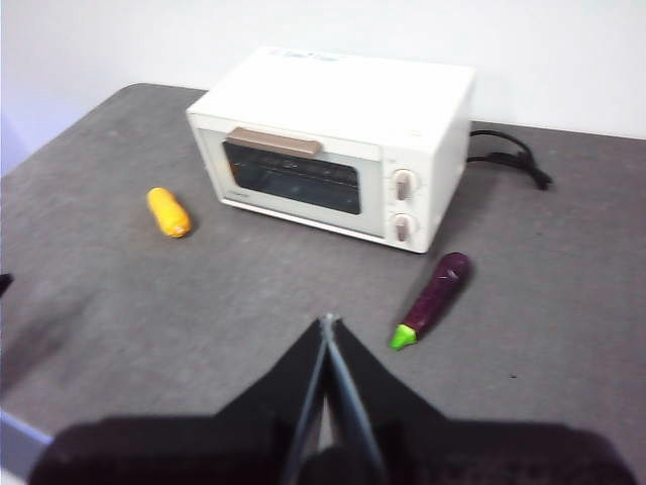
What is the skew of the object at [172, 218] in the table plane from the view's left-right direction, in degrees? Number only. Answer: 55
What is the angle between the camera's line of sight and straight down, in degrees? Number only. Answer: 43
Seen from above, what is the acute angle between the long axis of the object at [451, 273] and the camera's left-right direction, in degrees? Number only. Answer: 53
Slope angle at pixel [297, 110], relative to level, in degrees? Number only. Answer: 1
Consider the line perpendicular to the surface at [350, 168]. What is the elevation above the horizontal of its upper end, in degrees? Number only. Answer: 4
